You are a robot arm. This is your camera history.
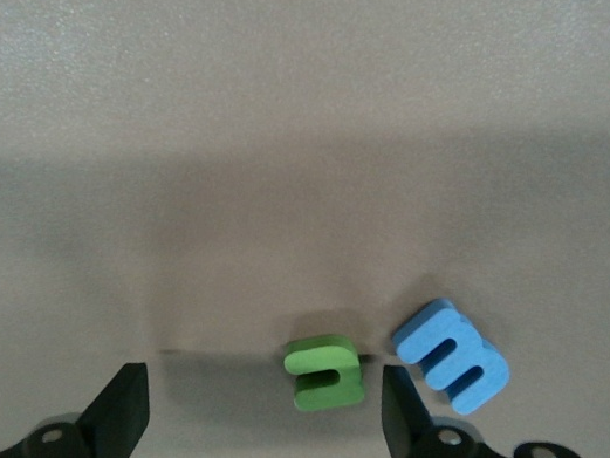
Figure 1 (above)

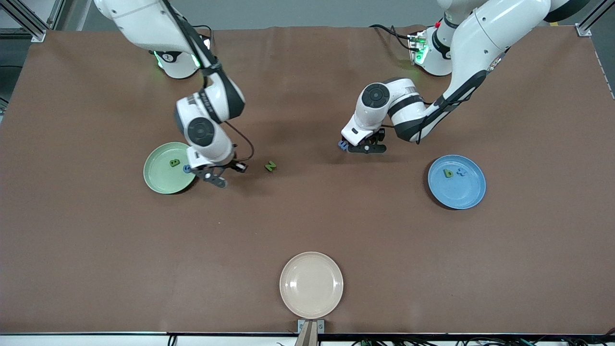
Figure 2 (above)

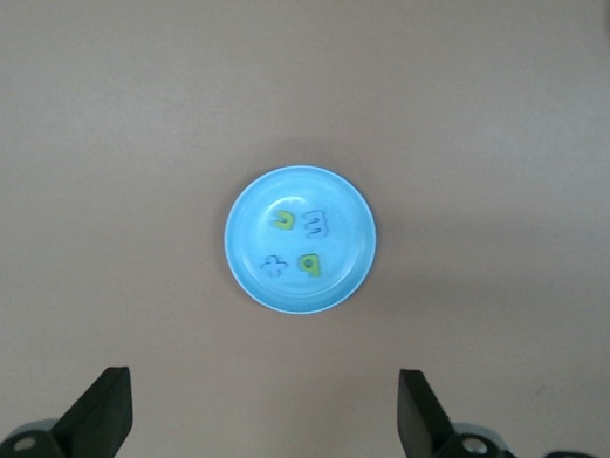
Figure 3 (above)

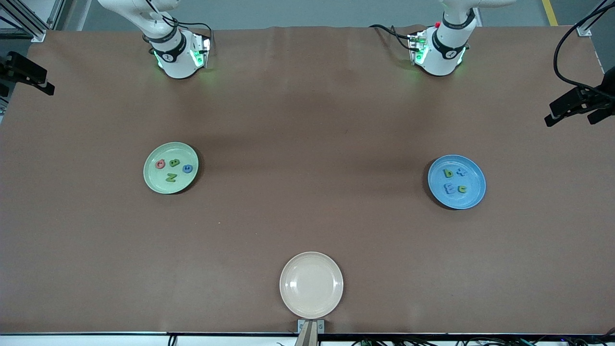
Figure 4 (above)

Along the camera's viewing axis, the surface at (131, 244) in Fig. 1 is 5.7 inches out.
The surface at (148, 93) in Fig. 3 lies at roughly 23.2 inches from the camera.
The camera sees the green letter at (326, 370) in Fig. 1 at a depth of 6.1 inches.
